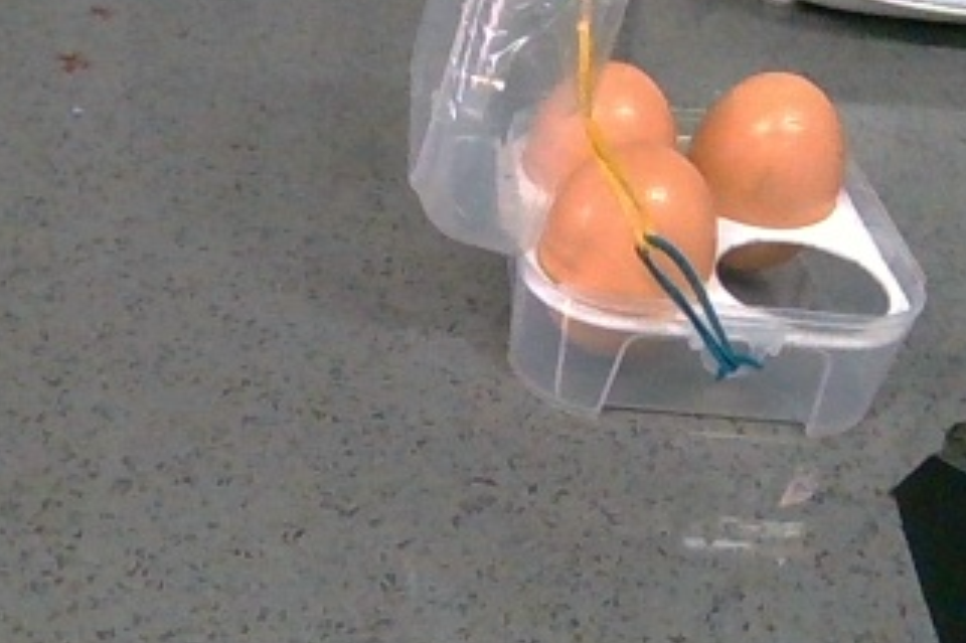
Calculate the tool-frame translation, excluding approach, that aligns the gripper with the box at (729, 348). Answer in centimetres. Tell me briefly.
Go 8.8 cm to the right and 9.3 cm down.
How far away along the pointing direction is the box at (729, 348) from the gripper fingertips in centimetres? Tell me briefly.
Approximately 14.4 cm.
